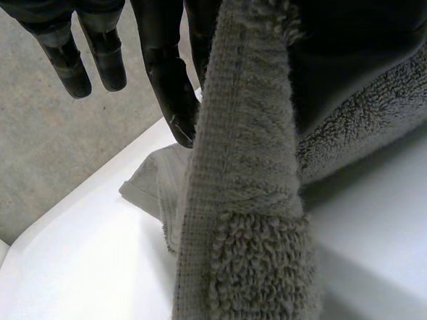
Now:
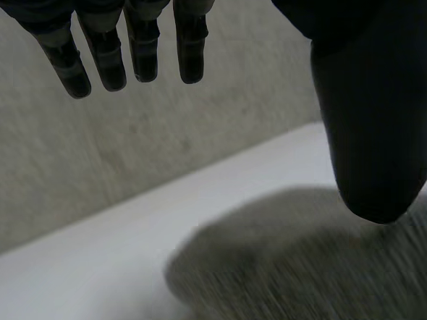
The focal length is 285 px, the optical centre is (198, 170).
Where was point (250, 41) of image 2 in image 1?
out of view
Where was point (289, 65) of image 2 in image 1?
out of view
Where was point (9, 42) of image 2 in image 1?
out of view
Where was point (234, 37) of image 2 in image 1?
out of view
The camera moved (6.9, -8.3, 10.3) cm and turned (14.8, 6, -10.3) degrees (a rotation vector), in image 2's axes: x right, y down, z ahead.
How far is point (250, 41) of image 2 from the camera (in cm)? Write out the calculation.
Match in image 1: out of view, so can't triangulate
Estimated depth ≈ 76.0 cm
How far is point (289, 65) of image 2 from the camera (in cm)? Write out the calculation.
Match in image 1: out of view, so can't triangulate
Estimated depth ≈ 82.7 cm
